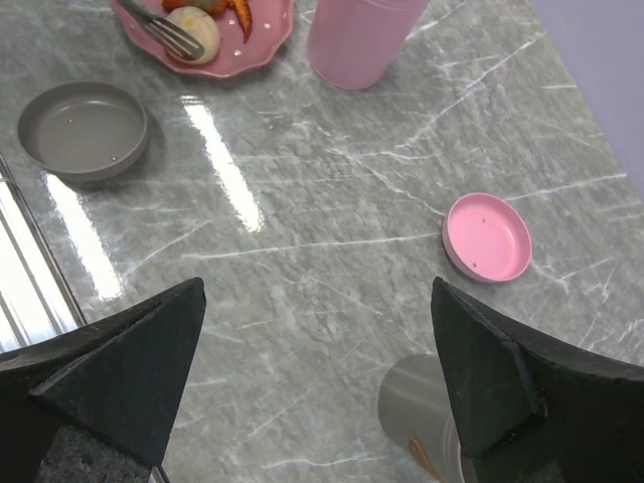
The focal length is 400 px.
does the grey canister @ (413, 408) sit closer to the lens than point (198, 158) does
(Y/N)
Y
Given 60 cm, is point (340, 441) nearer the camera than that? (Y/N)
Y
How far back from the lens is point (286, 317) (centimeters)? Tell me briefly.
From where the picture was taken, point (286, 317) is about 42.1 cm away.
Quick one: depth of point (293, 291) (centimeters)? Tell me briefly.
Point (293, 291) sits 42.7 cm from the camera.
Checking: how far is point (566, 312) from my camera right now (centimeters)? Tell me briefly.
The distance between the lens and point (566, 312) is 51.0 cm.
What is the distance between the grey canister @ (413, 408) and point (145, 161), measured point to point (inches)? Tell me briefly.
Point (145, 161) lies at a distance from the grey canister @ (413, 408) of about 14.2 in.
